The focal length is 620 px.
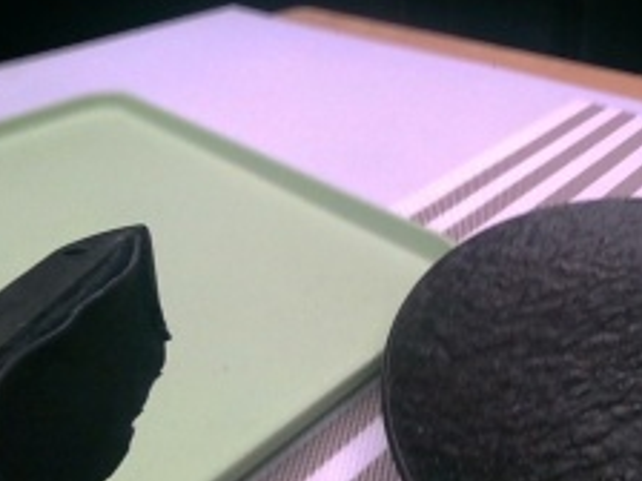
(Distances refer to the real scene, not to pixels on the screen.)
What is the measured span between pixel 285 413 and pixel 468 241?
100mm

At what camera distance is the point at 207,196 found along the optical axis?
36.2 centimetres

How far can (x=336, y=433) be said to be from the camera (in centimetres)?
21.3

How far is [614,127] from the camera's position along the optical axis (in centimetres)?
38.0

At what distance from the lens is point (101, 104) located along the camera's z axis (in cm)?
50.5

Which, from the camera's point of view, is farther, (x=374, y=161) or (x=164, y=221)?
(x=374, y=161)

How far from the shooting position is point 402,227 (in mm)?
292

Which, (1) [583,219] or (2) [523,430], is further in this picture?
(1) [583,219]

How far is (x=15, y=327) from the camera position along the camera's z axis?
0.069 metres

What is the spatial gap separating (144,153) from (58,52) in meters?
0.331

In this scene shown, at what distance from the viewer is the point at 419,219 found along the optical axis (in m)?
0.317

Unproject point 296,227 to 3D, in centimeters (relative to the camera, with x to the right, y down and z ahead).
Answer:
(-1.1, -0.7, 32.2)

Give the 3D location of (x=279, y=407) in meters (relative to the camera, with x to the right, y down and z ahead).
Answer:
(-0.013, 0.058, 0.223)

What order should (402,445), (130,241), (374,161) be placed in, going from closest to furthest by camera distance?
(130,241), (402,445), (374,161)

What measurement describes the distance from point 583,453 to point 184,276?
0.621 ft

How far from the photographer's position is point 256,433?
21.5 cm

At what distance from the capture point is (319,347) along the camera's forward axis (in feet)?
0.805

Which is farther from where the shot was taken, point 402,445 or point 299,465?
point 299,465

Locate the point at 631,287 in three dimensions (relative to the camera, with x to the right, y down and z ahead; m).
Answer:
(0.124, 0.019, 0.235)

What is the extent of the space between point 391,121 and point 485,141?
0.243 feet

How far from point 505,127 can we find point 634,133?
82 mm

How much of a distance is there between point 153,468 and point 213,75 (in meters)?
0.418

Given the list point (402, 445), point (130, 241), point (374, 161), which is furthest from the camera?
point (374, 161)
